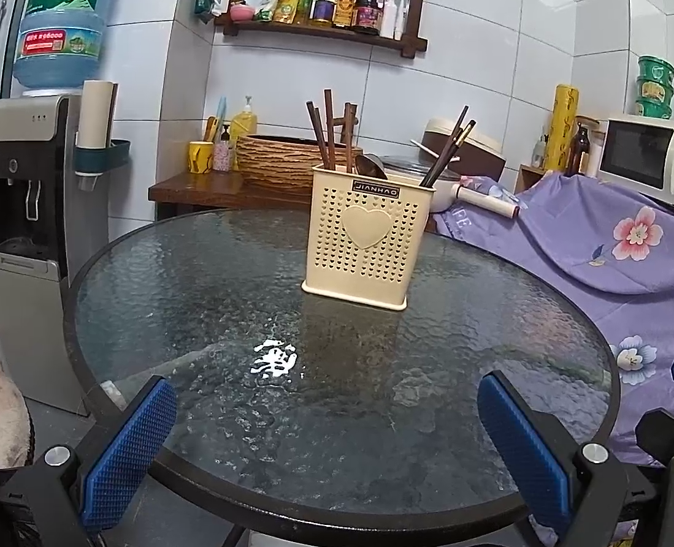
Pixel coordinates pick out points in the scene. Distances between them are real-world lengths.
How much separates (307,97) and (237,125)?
0.917ft

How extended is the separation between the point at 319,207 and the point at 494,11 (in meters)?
1.383

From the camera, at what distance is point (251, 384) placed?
0.986ft

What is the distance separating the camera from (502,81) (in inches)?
49.92

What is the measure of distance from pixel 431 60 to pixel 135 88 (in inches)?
41.13

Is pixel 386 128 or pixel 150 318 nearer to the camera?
pixel 150 318

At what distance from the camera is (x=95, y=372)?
0.873ft

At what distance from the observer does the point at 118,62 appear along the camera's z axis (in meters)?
0.824

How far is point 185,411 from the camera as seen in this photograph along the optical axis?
0.255 metres

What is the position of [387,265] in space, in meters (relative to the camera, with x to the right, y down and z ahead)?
(0.060, -0.009, 0.450)

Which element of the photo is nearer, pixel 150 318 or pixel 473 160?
pixel 150 318

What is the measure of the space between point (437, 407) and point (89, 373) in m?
0.303

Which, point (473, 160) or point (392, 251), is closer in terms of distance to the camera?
point (392, 251)

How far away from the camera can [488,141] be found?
1191 mm

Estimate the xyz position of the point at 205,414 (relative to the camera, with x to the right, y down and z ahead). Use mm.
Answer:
(-99, 107, 257)

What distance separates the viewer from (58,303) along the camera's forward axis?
2.591 ft

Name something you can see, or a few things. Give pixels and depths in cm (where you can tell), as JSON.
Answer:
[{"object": "cream perforated utensil holder", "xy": [365, 236], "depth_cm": 43.6}, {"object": "water dispenser", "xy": [21, 223]}, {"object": "microwave", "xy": [647, 157]}, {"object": "purple flowered cloth", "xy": [665, 255]}, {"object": "basket", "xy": [280, 157], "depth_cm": 95.0}, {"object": "round glass table", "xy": [182, 298]}]

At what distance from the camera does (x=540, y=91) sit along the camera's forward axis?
1.281 meters
